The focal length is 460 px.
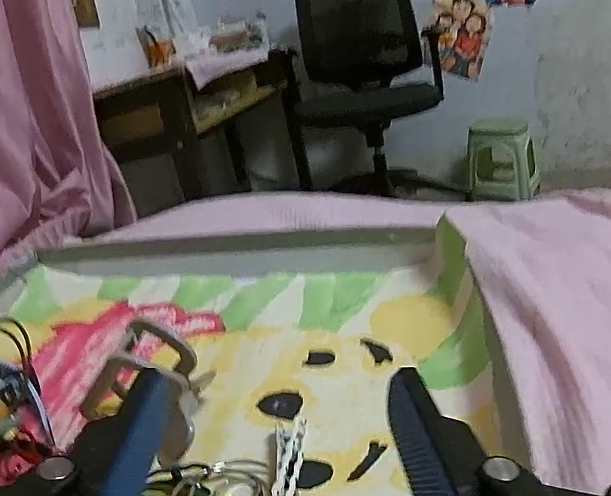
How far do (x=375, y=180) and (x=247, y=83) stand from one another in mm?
633

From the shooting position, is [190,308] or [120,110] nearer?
[190,308]

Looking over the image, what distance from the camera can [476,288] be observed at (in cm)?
23.7

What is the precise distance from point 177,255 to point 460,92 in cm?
181.5

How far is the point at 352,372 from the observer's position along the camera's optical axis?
0.774 ft

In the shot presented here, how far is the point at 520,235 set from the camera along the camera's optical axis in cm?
37.8

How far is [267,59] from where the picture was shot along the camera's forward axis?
4.701 feet

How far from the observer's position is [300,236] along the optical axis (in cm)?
33.6

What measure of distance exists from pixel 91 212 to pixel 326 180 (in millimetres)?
1338

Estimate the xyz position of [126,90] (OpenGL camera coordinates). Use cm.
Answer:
(-37.3, 33.5, -88.5)

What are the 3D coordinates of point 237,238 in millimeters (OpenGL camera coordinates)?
(-50, 7, -343)

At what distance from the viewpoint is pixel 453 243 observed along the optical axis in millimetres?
278

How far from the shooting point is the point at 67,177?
0.86 metres

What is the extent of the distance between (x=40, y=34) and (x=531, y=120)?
1.88 m

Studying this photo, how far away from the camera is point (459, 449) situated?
0.08 meters

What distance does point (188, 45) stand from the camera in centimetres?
147.5

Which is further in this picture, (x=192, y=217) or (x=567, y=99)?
(x=567, y=99)

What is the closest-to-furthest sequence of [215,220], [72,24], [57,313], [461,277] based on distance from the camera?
[461,277]
[57,313]
[215,220]
[72,24]

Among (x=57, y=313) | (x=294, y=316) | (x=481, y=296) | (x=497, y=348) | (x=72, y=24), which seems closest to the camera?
(x=497, y=348)

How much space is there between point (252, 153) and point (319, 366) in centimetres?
193.5

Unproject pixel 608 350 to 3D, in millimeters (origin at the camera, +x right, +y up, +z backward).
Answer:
(171, -56, -215)

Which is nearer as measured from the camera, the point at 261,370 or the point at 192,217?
the point at 261,370

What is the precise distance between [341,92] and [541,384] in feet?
5.74
